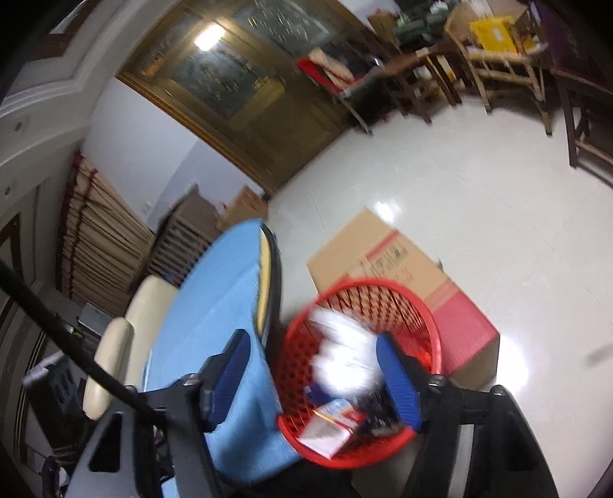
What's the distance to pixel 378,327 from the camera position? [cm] ~35.2cm.
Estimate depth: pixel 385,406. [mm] ~238mm.
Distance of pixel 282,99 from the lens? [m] ~2.048m.
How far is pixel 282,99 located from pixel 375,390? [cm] ~270.6cm.
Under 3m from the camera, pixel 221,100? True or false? True.
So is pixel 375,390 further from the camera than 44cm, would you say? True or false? False.
